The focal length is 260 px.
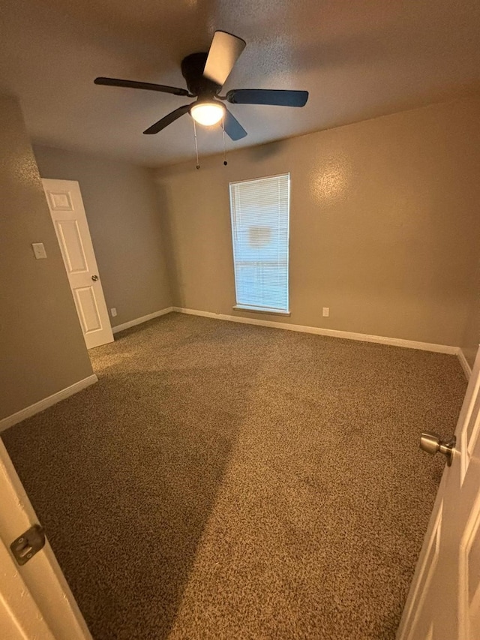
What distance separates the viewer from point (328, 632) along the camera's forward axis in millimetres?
936

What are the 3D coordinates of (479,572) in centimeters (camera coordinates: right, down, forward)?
(30, 31, 32)

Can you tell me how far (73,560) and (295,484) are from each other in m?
1.13

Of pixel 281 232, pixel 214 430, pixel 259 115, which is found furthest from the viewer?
pixel 281 232

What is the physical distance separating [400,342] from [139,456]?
2.89 meters

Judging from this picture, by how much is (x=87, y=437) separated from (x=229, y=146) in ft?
11.3

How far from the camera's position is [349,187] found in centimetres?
281

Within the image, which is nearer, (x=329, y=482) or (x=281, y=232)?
(x=329, y=482)

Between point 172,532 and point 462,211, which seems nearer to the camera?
point 172,532

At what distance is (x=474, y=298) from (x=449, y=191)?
1026 mm

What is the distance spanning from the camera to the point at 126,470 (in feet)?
5.31

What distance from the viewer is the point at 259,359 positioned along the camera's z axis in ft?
9.46

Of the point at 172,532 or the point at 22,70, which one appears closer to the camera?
the point at 172,532

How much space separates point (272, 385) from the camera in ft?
7.91

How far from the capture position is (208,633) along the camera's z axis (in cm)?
94

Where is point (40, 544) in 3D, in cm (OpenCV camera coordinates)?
(-34, 38, 44)

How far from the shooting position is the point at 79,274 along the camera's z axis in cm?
325

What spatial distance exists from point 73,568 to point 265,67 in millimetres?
2974

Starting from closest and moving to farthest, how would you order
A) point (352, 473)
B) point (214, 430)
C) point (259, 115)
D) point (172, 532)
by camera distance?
point (172, 532), point (352, 473), point (214, 430), point (259, 115)

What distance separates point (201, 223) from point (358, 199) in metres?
2.21

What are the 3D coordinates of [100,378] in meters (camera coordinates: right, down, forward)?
(-1.45, 0.61, 2.71)

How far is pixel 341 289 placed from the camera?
10.4ft

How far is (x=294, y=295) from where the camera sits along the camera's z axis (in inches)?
139
